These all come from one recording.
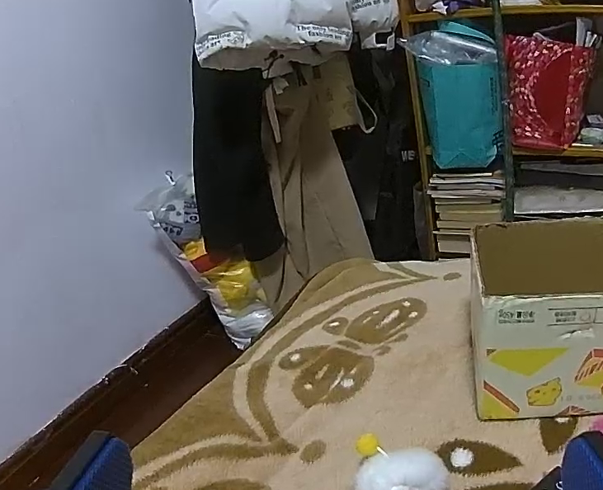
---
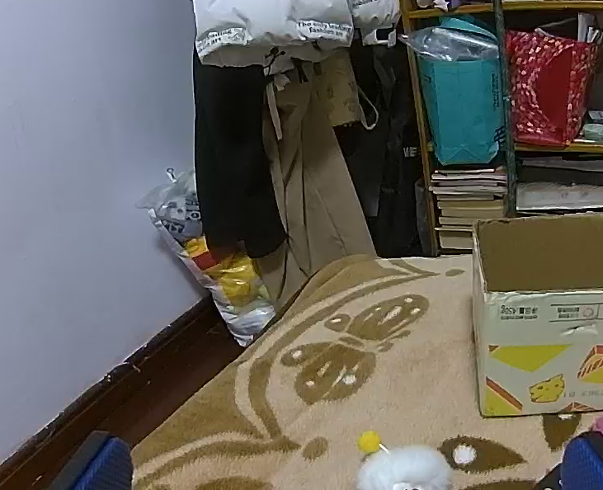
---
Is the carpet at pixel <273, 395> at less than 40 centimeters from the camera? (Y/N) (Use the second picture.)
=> N
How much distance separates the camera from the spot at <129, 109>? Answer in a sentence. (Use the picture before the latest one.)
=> Relative to the camera, the spot at <129, 109> sits at a depth of 119.7 centimeters.
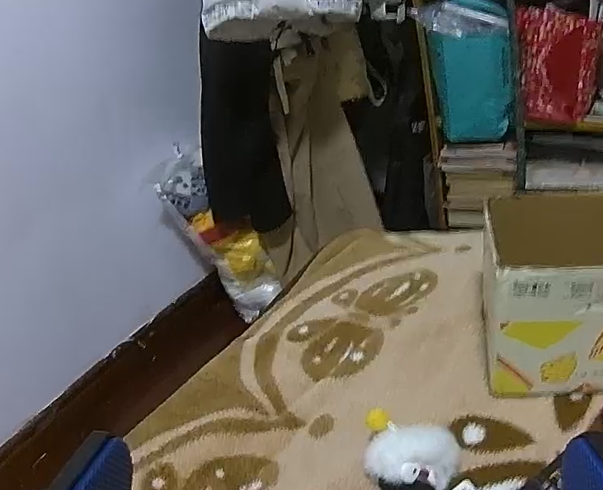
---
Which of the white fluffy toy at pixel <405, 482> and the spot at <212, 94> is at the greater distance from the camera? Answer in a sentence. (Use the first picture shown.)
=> Between the white fluffy toy at pixel <405, 482> and the spot at <212, 94>, the object deeper in the scene is the spot at <212, 94>.
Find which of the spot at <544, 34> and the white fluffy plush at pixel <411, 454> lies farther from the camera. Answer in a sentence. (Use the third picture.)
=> Given the spot at <544, 34> and the white fluffy plush at pixel <411, 454>, the farther one from the lens is the spot at <544, 34>.
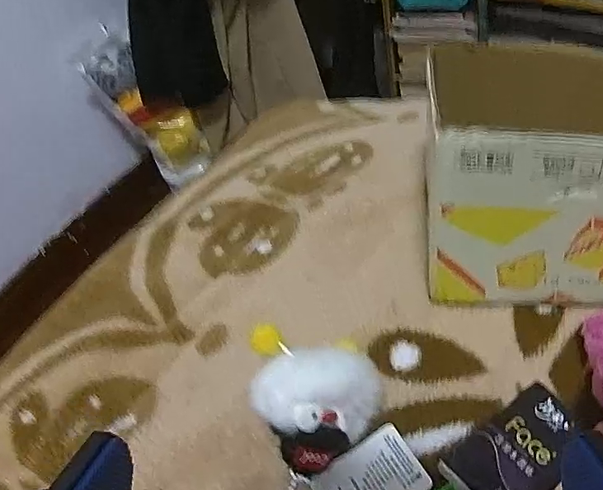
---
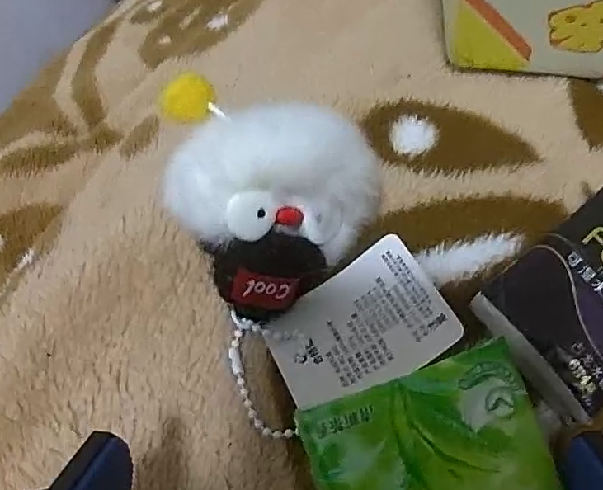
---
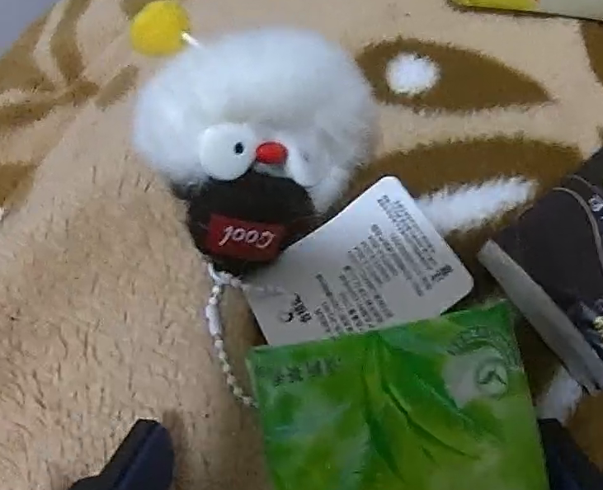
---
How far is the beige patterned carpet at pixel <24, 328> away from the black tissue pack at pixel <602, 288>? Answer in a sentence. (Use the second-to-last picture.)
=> The straight-line distance between the beige patterned carpet at pixel <24, 328> and the black tissue pack at pixel <602, 288> is 18.6 centimeters.
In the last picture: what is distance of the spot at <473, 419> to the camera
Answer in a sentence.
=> The range from the camera to the spot at <473, 419> is 8.3 centimeters.
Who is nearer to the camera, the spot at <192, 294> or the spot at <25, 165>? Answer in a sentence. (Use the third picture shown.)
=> Of the two, the spot at <192, 294> and the spot at <25, 165>, the one nearest the camera is the spot at <25, 165>.
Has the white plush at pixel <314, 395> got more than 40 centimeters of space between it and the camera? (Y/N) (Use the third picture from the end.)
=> N
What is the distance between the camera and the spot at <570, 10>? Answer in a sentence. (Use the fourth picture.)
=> The distance from the camera to the spot at <570, 10> is 86.6 centimeters.
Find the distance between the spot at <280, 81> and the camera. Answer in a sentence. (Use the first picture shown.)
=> The camera depth at the spot at <280, 81> is 108.9 centimeters.
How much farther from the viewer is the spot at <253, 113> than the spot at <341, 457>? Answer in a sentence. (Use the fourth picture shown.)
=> How much farther the spot at <253, 113> is than the spot at <341, 457> from the camera: 92.1 centimeters.
